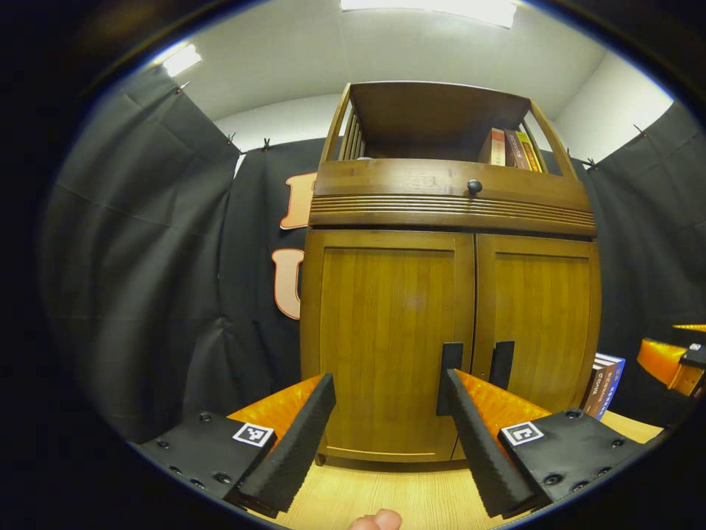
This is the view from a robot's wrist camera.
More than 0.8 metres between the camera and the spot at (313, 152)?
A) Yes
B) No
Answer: A) Yes
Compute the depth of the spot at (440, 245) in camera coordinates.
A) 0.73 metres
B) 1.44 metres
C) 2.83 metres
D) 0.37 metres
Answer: D) 0.37 metres
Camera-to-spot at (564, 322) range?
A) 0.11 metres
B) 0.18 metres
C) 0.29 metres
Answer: C) 0.29 metres
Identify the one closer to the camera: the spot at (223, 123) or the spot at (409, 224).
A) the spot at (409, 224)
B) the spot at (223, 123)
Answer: A) the spot at (409, 224)
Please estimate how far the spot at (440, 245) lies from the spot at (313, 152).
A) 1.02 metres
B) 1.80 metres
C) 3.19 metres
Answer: A) 1.02 metres
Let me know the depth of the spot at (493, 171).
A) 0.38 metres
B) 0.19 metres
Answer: A) 0.38 metres
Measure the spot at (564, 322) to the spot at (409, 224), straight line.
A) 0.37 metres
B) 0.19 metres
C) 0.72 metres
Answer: A) 0.37 metres
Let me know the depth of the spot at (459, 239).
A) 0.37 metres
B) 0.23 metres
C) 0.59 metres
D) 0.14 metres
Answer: A) 0.37 metres
